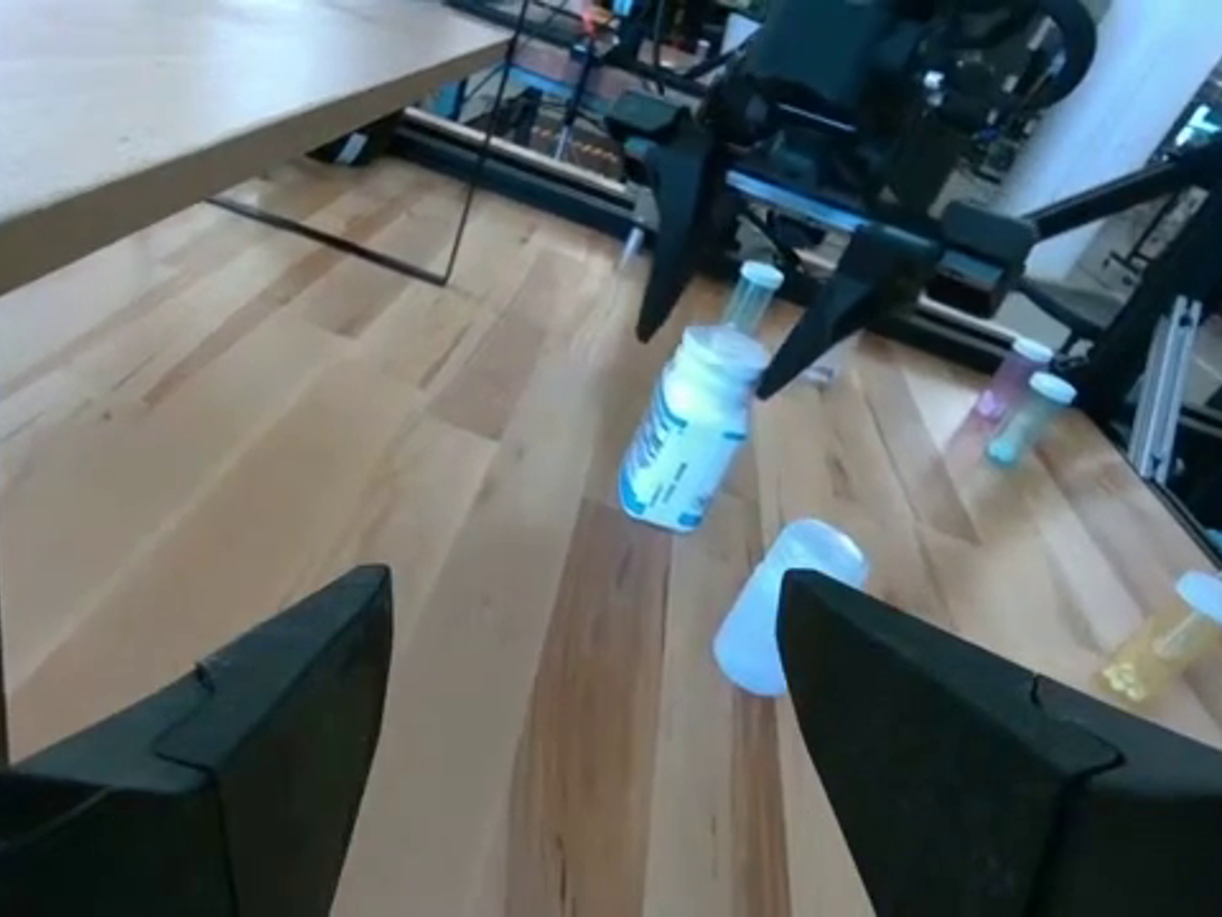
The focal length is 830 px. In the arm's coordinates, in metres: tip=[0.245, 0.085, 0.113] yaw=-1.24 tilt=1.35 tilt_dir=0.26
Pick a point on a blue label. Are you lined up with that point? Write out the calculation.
Blue label: at (688, 439)
Going straight down, the gripper lands: below the picture
Gap right in the picture ≈ 0.087 m
Gap up in the picture ≈ 0.220 m
Picture right, in the arm's axes = (cos(yaw), sin(yaw)) = (cos(-1.24), sin(-1.24)) = (0.325, -0.946)
Picture up, in the arm's axes = (-sin(yaw), cos(yaw)) = (0.946, 0.325)
Move = gap right · picture right + gap up · picture up = 0.087 · (0.325, -0.946) + 0.220 · (0.946, 0.325) = (0.236, -0.011) m
Target = tip + move = (0.245, 0.085) + (0.236, -0.011) = (0.481, 0.074) m
Length of the move = √(0.236² + (-0.011)²) = 0.236 m
Lined up (within 0.02 m)? 0.236 ≥ 0.02, so no
